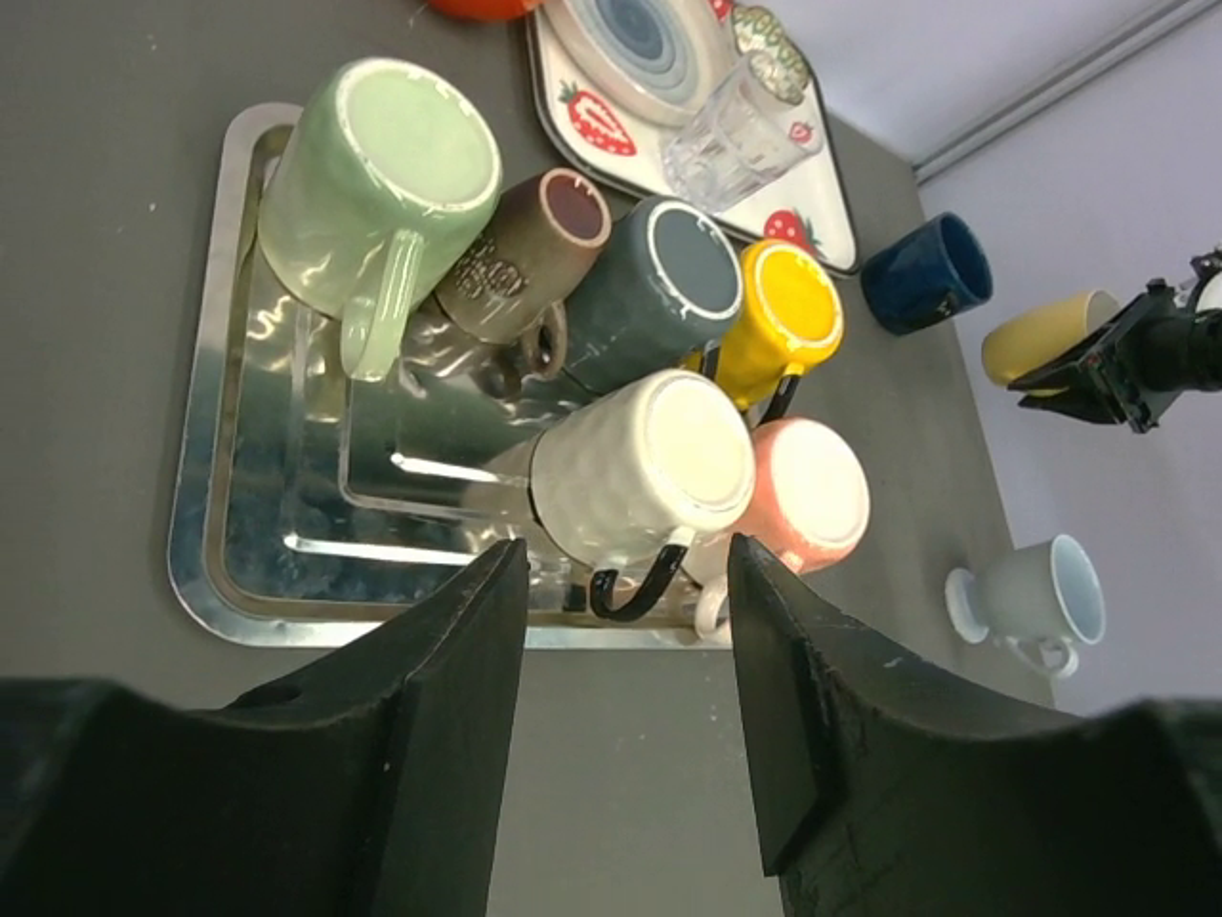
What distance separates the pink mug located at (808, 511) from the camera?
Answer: 388 mm.
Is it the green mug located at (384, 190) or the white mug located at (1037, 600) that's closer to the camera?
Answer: The green mug.
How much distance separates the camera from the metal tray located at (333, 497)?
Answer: 329 mm.
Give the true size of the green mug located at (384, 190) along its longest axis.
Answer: 116 mm.
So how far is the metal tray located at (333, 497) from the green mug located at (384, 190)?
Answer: 133 mm.
